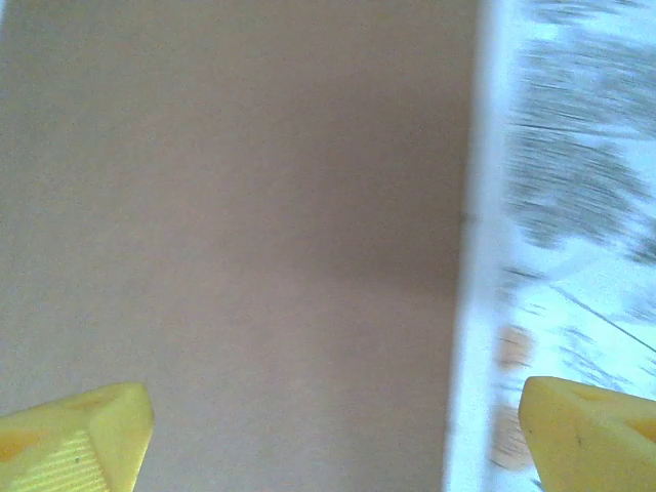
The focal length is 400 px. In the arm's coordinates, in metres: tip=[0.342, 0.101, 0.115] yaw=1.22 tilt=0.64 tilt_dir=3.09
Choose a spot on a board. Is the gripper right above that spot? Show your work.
Board: pixel (237, 205)
Where the gripper would land: (379, 355)
Offset right in the image ≈ -0.075 m
Offset up in the image ≈ 0.079 m
Image right, in the arm's axes = (cos(yaw), sin(yaw)) = (cos(1.22), sin(1.22)) = (0.344, 0.939)
Image up, in the arm's axes = (-sin(yaw), cos(yaw)) = (-0.939, 0.344)
Move = offset right · image right + offset up · image up = -0.075 · (0.344, 0.939) + 0.079 · (-0.939, 0.344) = (-0.100, -0.043) m
Target = tip + move = (0.342, 0.101) + (-0.100, -0.043) = (0.242, 0.058) m
Length of the move = √((-0.100)² + (-0.043)²) = 0.109 m
Lined up (within 0.02 m)? 0.109 ≥ 0.02, so no
